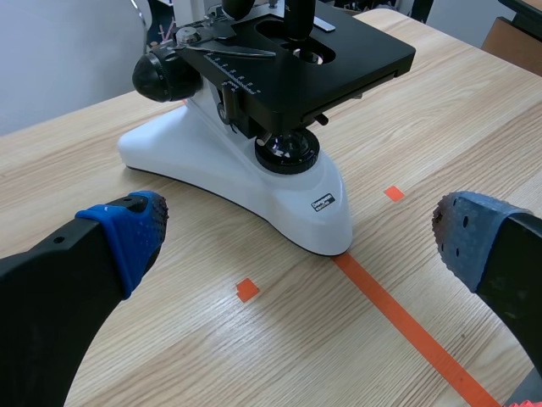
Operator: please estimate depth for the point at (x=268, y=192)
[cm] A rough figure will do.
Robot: 33 centimetres
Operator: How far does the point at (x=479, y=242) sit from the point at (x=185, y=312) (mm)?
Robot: 276 millimetres
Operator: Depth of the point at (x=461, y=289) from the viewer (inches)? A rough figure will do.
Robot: 13 inches
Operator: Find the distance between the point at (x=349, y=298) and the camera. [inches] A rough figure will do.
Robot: 13 inches
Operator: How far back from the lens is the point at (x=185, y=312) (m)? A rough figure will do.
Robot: 0.31 metres
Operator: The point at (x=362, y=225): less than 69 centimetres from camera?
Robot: yes
